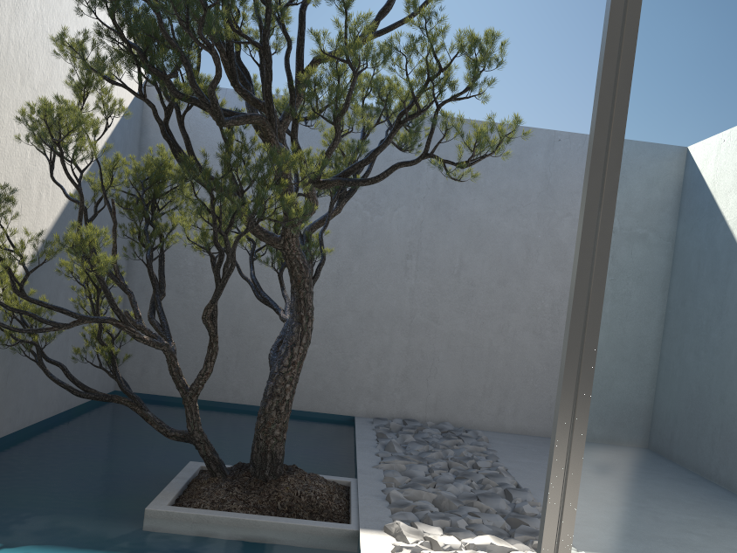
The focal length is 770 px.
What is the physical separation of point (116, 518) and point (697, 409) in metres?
3.05

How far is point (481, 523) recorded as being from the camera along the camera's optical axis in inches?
151

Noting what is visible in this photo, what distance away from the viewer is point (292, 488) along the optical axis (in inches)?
153

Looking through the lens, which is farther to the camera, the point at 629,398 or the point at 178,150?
the point at 178,150

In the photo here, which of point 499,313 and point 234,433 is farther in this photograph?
point 499,313

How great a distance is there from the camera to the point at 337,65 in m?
3.20

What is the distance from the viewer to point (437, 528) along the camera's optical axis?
11.8 feet

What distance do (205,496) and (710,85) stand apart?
326cm

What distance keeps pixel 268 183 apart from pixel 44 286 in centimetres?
258

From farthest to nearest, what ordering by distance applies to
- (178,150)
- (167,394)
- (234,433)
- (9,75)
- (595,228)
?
(167,394) → (234,433) → (9,75) → (178,150) → (595,228)

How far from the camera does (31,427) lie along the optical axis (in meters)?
5.05

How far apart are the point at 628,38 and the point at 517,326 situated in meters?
6.02

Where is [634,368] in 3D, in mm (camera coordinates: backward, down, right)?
(-1058, 127, 369)

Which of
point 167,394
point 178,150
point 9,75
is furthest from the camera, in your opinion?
point 167,394

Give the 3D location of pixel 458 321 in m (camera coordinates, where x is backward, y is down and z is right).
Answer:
(-6.93, 0.40, 0.81)

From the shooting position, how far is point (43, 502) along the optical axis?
360 centimetres

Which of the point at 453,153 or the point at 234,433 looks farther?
the point at 453,153

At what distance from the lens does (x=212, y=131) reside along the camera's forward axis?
6.91 m

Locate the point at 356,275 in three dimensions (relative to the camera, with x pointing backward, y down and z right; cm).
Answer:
(-692, -1, -10)

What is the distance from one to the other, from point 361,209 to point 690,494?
597cm

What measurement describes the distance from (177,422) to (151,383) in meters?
1.04

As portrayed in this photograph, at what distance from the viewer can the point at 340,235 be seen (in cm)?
692

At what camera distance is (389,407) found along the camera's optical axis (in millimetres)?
6897
